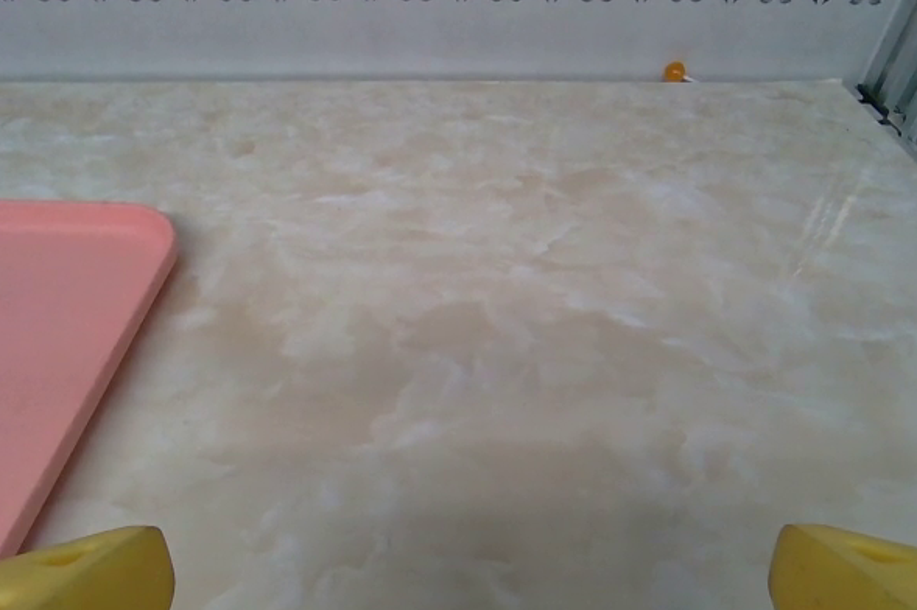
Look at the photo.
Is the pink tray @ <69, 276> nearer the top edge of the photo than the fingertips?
Yes.
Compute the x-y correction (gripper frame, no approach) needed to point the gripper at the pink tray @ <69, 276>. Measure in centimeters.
Left: 17.0 cm, down: 2.1 cm.
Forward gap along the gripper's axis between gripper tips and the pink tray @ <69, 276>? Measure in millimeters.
174 mm.
